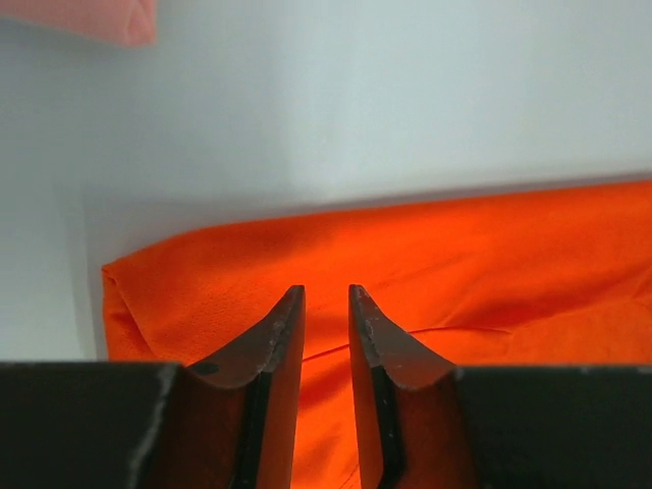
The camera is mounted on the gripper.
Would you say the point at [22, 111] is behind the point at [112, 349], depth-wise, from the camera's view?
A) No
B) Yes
A) No
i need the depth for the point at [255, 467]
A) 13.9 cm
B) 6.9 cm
B) 6.9 cm
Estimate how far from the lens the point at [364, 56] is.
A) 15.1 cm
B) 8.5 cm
A) 15.1 cm
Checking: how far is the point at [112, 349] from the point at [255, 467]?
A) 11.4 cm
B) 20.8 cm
A) 11.4 cm
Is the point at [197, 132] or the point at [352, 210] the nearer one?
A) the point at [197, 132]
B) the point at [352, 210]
A) the point at [197, 132]
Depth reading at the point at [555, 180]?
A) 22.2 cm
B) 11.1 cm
A) 22.2 cm
